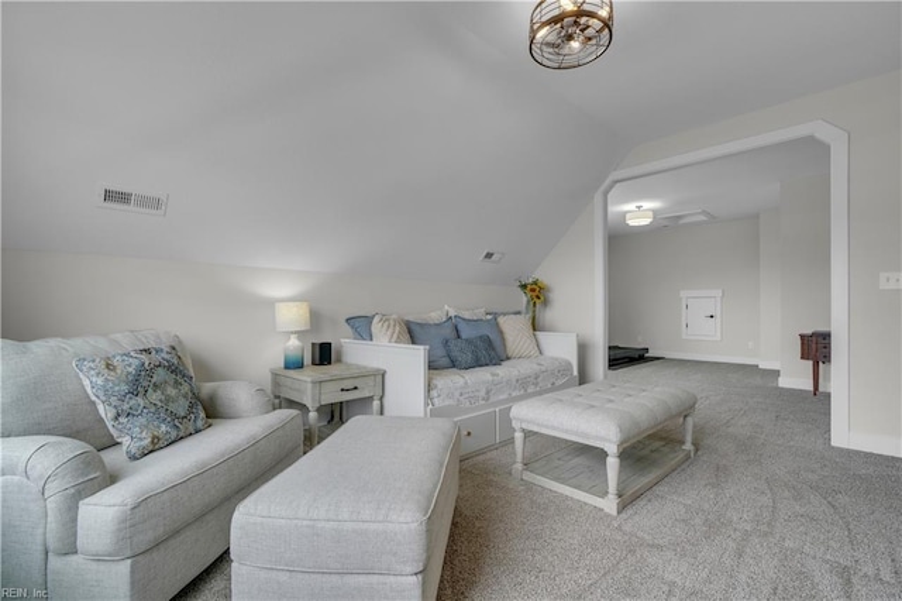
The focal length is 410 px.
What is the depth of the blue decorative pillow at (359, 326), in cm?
310.9
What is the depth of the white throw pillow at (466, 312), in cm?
382.4
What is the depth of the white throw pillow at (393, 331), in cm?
299.8
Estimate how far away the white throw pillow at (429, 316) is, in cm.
361.8
